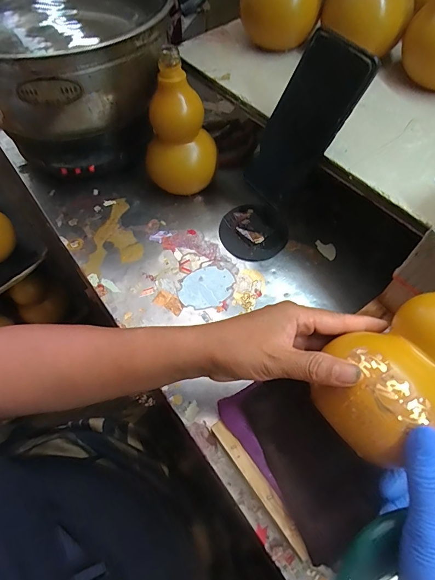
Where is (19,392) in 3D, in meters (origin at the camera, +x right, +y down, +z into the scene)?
(-0.165, 0.086, 0.293)

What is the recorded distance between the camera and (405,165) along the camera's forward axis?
35.3cm

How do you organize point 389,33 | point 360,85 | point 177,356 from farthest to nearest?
point 389,33 → point 360,85 → point 177,356

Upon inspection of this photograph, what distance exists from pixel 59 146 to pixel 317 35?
13.65 inches

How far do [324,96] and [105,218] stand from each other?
31.6 centimetres

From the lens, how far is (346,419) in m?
0.239

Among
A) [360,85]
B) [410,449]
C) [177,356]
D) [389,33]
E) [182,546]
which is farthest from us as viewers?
[389,33]

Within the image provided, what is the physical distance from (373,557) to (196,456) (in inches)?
10.54

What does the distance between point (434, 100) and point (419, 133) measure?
71mm

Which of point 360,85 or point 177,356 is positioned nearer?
point 177,356

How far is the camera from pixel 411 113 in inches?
15.60

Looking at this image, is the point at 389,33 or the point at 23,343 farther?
the point at 389,33

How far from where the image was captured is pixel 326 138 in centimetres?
35.2

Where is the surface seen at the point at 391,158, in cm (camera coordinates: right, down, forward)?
(17.9, -13.5, 36.0)

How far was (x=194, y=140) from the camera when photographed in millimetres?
460

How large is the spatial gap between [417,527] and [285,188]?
321 millimetres

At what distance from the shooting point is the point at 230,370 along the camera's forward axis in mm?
269

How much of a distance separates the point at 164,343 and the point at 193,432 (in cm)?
12.0

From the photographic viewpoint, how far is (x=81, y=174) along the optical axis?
0.511 meters

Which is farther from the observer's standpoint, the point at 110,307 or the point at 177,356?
the point at 110,307

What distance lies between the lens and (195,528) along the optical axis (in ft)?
1.251

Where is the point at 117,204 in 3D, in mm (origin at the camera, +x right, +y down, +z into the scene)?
(-146, -125, 510)

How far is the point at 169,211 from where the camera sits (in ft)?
1.635
